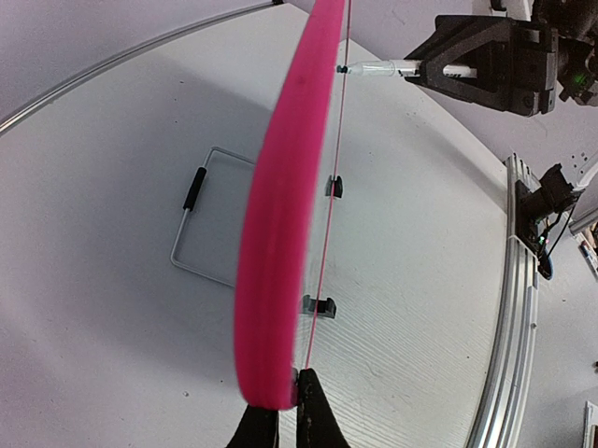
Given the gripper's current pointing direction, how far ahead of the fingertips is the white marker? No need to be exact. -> Something like 119 mm.
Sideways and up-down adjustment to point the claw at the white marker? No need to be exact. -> Approximately 63 mm to the right and 96 mm up.
